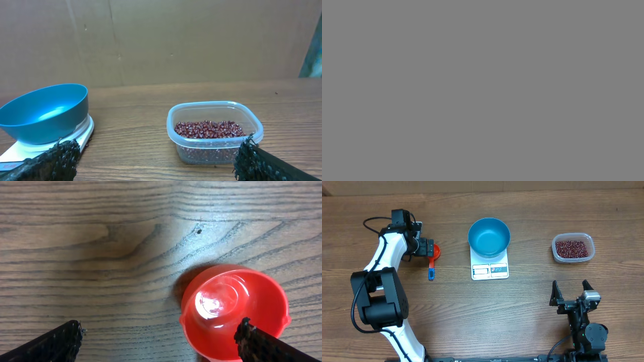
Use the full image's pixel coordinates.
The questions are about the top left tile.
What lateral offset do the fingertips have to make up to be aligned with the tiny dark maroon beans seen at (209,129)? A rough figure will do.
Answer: Probably 9 cm right.
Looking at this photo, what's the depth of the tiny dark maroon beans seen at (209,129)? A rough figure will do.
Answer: 31 cm.
